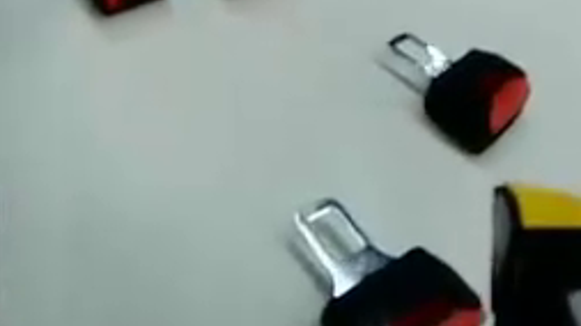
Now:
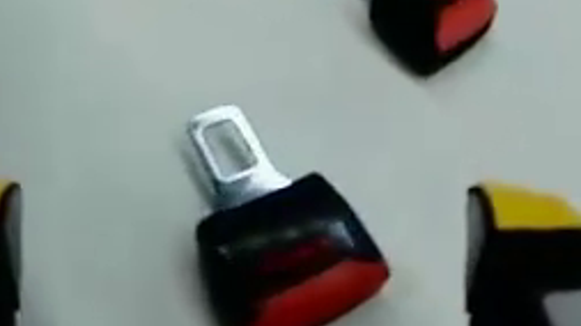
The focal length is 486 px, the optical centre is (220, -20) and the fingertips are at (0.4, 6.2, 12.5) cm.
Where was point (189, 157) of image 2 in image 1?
[297, 245]
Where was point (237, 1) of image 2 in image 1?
[304, 97]
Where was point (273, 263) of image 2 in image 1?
out of view
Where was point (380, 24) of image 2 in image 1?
[434, 112]
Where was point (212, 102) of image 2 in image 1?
[307, 195]
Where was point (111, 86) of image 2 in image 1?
[203, 183]
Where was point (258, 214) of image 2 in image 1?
[376, 288]
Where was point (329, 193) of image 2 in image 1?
[434, 263]
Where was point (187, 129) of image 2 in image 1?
[292, 222]
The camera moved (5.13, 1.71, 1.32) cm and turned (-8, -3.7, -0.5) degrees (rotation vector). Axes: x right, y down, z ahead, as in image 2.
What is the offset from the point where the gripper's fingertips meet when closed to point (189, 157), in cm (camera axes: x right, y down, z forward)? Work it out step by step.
Same point in image 1: (297, 245)
Lens distortion: noticeable, but triangulation still works here
With the camera's turn undone = (297, 245) rotated by (8, 3.7, 0.5) degrees = (322, 166)
Disparity in x = 322 - 189 = 133 px
Pixels from centre = 322 - 220 = 102 px
Depth = (focal length * move right - pixels from centre * move ahead) / disparity = (486 * 5.13 - 102 * 1.32) / 133 = (2493.18 - 134.64) / 133 = 2358.54 / 133 = 17.7 cm
Right of the camera ≈ -1.2 cm
Down from the camera ≈ 6.8 cm
From the fingertips = (right, down, depth) - fingertips = (-1.2, 6.8, 17.7) - (0.4, 6.2, 12.5) = (-1.6, 0.6, 5.2) cm
Between the fingers? no
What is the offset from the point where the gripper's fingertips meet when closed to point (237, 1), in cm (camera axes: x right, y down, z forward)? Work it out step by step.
Same point in image 1: (304, 97)
Lens distortion: small
With the camera's turn undone = (304, 97) rotated by (8, 3.7, 0.5) degrees = (334, 29)
Disparity in x = 334 - 237 = 97 px
Pixels from centre = 334 - 220 = 114 px
Depth = (focal length * move right - pixels from centre * move ahead) / disparity = (486 * 5.13 - 114 * 1.32) / 97 = (2493.18 - 150.48) / 97 = 2342.7 / 97 = 24.2 cm
Right of the camera = (x - centre x) * depth / focal length = (237 - 220) * 24.2 / 486 = 0.8 cm
Down from the camera = (y - centre y) * depth / focal length = (1 - (-20)) * 24.2 / 486 = 1.0 cm
From the fingertips = (right, down, depth) - fingertips = (0.8, 1.0, 24.2) - (0.4, 6.2, 12.5) = (0.4, -5.2, 11.7) cm
Between the fingers? no
